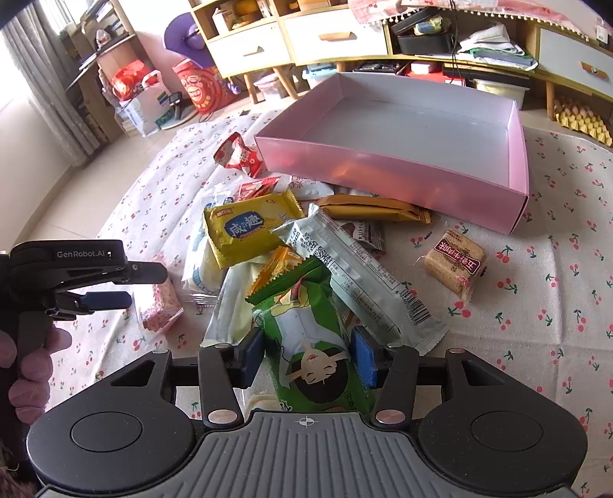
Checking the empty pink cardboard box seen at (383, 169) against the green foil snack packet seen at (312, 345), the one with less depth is the green foil snack packet.
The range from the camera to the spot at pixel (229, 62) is 39.5 in.
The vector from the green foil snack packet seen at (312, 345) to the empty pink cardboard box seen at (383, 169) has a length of 6.2 in.
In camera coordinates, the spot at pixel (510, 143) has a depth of 9.7 in.
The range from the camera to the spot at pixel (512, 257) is 7.4 in.
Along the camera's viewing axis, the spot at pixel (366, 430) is 2.1 in out.
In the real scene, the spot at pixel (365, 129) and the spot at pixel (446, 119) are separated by 4.2 in, point to point.
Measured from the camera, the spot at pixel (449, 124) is 11.4 in away.
